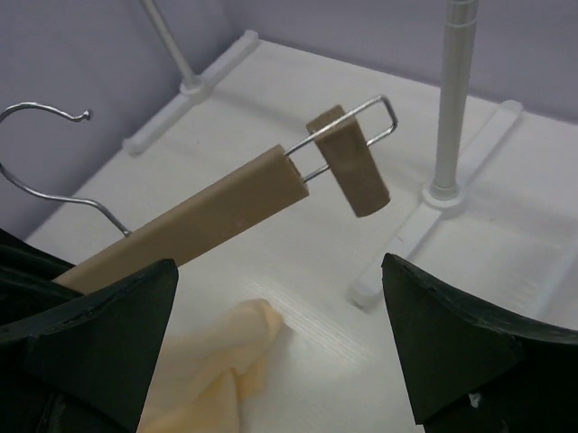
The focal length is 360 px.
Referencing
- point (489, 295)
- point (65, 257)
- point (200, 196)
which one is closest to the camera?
point (200, 196)

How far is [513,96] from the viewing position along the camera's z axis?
52.8 centimetres

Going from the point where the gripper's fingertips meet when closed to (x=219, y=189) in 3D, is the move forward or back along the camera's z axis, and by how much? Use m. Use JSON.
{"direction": "forward", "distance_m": 0.026}

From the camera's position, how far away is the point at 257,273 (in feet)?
1.61

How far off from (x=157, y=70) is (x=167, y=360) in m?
0.57

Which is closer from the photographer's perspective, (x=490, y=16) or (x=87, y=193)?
(x=490, y=16)

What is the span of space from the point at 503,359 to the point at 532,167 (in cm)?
50.9

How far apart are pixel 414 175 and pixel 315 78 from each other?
0.942 ft

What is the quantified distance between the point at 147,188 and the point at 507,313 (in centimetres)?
62.9

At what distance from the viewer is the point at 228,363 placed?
43.4 centimetres

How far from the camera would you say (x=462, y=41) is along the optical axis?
0.28m

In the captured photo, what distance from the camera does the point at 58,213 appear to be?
0.66 m

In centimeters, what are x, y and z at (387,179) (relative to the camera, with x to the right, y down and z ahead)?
(14.1, -5.7, 52.0)

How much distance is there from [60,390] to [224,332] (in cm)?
40.1

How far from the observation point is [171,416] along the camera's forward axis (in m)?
0.42

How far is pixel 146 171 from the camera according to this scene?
0.65 meters

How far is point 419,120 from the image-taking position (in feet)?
1.84

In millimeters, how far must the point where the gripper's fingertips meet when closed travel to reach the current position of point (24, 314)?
151

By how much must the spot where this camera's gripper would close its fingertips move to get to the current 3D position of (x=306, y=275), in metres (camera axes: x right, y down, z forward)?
(0.026, 0.056, 0.324)

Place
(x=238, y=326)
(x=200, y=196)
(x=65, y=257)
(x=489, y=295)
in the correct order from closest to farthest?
1. (x=200, y=196)
2. (x=489, y=295)
3. (x=238, y=326)
4. (x=65, y=257)

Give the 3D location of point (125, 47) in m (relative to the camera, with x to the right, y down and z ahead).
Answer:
(-0.308, -0.320, 0.658)

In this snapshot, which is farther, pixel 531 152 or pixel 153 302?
pixel 531 152

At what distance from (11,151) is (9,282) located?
1.811ft

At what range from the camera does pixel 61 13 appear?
1.850 feet

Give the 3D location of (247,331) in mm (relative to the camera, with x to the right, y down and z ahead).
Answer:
(-54, 143, 451)

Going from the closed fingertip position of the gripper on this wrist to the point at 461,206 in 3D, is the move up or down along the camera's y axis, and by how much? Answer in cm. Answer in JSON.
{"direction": "up", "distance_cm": 3.6}

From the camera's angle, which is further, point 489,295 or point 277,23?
point 277,23
